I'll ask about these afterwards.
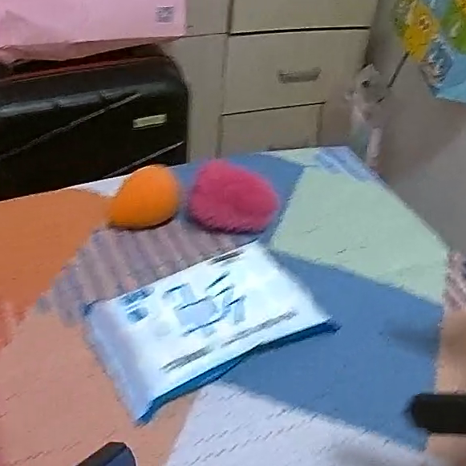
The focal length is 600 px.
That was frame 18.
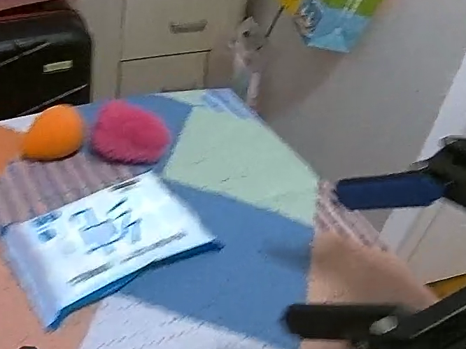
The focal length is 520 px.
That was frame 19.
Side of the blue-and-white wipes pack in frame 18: left.
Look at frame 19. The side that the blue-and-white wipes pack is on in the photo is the left.
